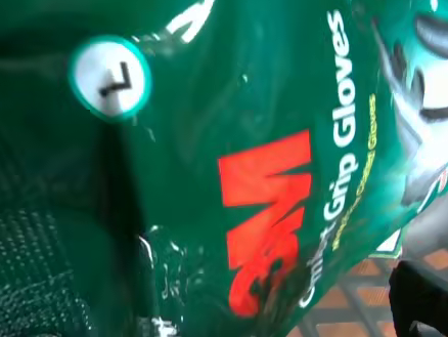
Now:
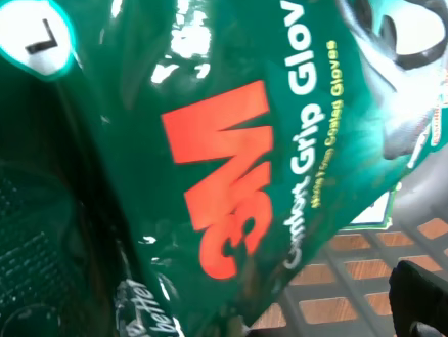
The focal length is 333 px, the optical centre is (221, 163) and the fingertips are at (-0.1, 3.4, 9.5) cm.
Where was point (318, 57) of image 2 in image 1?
[359, 111]
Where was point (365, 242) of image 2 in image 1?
[377, 268]
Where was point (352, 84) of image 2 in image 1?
[385, 136]
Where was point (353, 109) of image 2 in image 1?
[384, 159]
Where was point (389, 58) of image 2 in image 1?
[417, 112]
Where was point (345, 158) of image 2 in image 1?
[369, 204]
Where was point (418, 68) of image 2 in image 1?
[442, 121]
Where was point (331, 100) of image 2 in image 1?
[367, 152]
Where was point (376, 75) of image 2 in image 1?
[406, 127]
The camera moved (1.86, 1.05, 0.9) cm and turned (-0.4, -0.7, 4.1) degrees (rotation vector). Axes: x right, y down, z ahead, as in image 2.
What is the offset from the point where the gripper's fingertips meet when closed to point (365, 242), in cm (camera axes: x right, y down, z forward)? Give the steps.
Match in image 1: (377, 268)
Lens distortion: small
With the camera's turn undone = (377, 268) rotated by (0.4, 0.7, -4.1) degrees = (389, 254)
Parallax in x = 389 - 365 = 24 px
Pixels from centre = 389 - 221 = 168 px
Depth = (focal length * move right - pixels from centre * move ahead) / parallax = (333 * 1.86 - 168 * 0.9) / 24 = (619.38 - 151.2) / 24 = 468.18 / 24 = 19.5 cm
Right of the camera = (x - centre x) * depth / focal length = (365 - 221) * 19.5 / 333 = 8.4 cm
Down from the camera = (y - centre y) * depth / focal length = (242 - 163) * 19.5 / 333 = 4.6 cm
Offset = (right, down, depth) - fingertips = (8.4, 4.6, 19.5) - (-0.1, 3.4, 9.5) = (8.5, 1.2, 10.0) cm
Between the fingers? no
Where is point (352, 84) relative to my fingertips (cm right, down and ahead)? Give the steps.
Match in image 1: (385, 136)
Lens distortion: small
With the camera's turn undone = (385, 136) rotated by (0.4, 0.7, -4.1) degrees = (388, 122)
Parallax in y = 122 - 84 = 38 px
Pixels from centre = 122 - 163 = -41 px
Depth = (focal length * move down - pixels from centre * move ahead) / parallax = (333 * 1.05 - (-41) * 0.9) / 38 = (349.65 - (-36.9)) / 38 = 386.55 / 38 = 10.2 cm
Right of the camera = (x - centre x) * depth / focal length = (352 - 221) * 10.2 / 333 = 4.0 cm
Down from the camera = (y - centre y) * depth / focal length = (84 - 163) * 10.2 / 333 = -2.4 cm
Offset = (right, down, depth) - fingertips = (4.0, -2.4, 10.2) - (-0.1, 3.4, 9.5) = (4.1, -5.8, 0.7) cm
Between the fingers? no
